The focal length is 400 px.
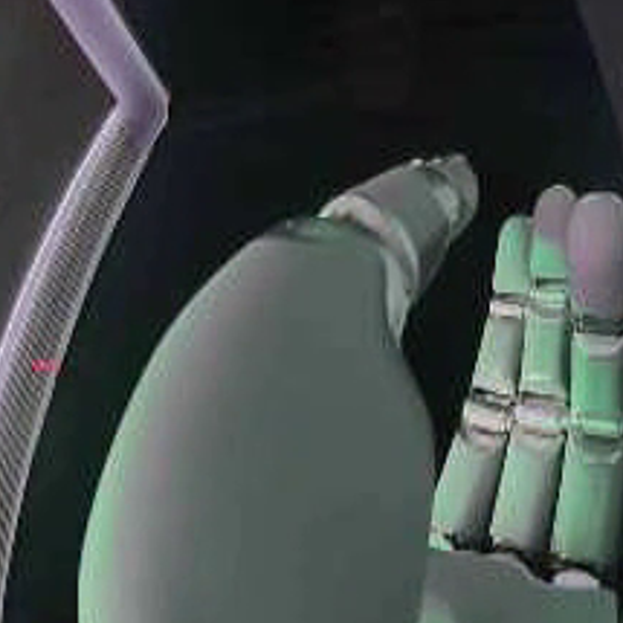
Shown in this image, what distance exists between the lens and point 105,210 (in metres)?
1.522

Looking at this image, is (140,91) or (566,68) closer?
(566,68)

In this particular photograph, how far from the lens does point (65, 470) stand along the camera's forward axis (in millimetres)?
1259

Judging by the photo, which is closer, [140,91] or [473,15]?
[473,15]

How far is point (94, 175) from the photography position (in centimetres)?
148.9

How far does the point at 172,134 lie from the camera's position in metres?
1.603

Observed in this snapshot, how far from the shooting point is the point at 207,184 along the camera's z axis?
1311 millimetres

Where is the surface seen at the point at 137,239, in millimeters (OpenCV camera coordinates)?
(-664, -216, 1434)

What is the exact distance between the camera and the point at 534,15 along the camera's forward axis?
2.875 feet

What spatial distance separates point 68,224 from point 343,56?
3.752 ft

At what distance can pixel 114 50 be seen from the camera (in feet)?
5.084

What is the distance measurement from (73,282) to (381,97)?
124.8 centimetres

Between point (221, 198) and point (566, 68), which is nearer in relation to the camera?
point (566, 68)

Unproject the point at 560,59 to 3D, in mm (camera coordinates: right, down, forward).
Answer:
(605, -532, 779)

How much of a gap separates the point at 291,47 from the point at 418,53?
0.544 metres

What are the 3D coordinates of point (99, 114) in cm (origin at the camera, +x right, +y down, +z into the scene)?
(-92.9, -65.5, 151.6)

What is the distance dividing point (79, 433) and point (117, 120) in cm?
101.8

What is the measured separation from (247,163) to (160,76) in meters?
0.912

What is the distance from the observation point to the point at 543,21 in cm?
84.9

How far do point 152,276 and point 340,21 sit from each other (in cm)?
93.0

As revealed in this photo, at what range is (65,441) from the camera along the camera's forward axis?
129.9cm
